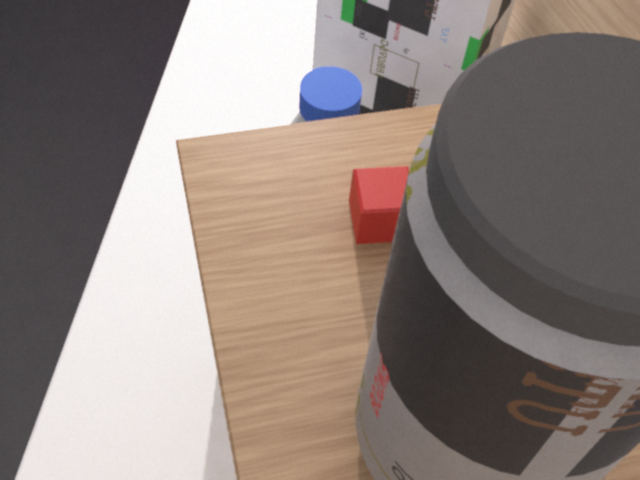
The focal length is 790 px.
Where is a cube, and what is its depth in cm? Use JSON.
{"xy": [376, 202], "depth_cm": 29.9}
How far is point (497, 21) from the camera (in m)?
0.42
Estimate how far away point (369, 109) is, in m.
0.47
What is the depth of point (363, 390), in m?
0.24
